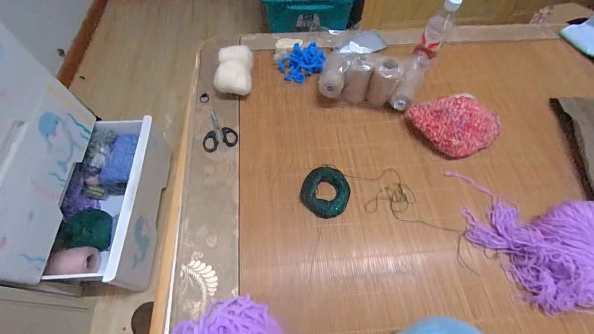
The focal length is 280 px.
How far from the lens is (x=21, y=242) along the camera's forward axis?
72.9cm

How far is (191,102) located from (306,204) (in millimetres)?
391

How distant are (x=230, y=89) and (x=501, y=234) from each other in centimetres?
63.9

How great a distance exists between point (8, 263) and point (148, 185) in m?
0.397

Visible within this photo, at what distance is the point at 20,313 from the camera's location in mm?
674

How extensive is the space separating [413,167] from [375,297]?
28.0 centimetres

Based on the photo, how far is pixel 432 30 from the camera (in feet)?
2.223

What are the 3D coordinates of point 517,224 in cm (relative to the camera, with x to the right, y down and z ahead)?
(41.0, 10.6, 52.5)

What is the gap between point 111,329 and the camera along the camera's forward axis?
0.931m

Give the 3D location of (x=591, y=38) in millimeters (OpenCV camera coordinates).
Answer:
(831, -363, 799)

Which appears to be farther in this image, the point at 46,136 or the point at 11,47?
the point at 46,136

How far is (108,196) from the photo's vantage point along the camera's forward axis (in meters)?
1.082

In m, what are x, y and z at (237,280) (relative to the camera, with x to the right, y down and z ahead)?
(-0.106, 0.203, 0.506)

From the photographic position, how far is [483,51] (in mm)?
792

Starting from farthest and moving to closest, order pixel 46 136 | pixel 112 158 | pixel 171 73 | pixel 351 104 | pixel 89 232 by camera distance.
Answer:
pixel 171 73 → pixel 112 158 → pixel 89 232 → pixel 46 136 → pixel 351 104

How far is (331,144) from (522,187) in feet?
1.324

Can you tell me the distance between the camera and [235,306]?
18.23 inches

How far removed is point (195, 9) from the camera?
5.918 feet

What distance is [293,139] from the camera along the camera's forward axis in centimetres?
65.0

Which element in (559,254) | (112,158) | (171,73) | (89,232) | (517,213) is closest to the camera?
(559,254)

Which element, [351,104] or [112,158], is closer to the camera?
[351,104]

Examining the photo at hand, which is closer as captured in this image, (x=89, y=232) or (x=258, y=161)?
(x=258, y=161)

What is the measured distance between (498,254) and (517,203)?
4.66 inches
